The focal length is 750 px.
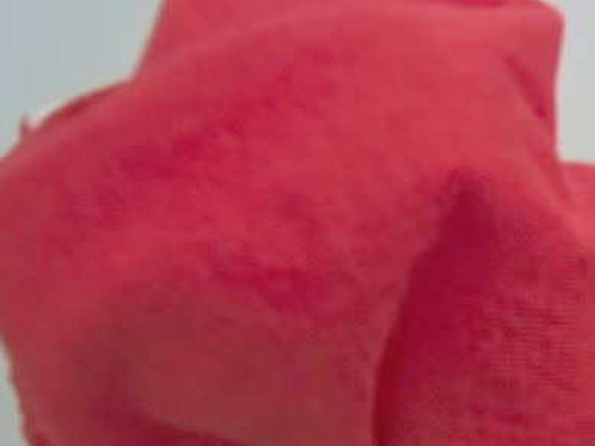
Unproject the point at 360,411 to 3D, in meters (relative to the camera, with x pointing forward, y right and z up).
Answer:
(0.079, 0.006, -0.020)

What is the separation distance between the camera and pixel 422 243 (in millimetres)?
73

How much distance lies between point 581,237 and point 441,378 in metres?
0.021

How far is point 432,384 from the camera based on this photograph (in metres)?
0.078

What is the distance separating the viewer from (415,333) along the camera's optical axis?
0.254 ft

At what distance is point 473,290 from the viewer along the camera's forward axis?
0.075m

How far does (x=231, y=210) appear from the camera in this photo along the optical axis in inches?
3.05

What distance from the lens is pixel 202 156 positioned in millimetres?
81

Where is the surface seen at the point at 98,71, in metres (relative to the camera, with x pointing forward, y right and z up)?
(0.604, -0.136, 0.103)

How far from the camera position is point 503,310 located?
0.246 ft

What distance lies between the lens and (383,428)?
0.081 meters

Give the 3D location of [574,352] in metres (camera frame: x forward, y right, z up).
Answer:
(0.076, 0.029, -0.013)

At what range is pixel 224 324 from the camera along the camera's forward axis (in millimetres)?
77
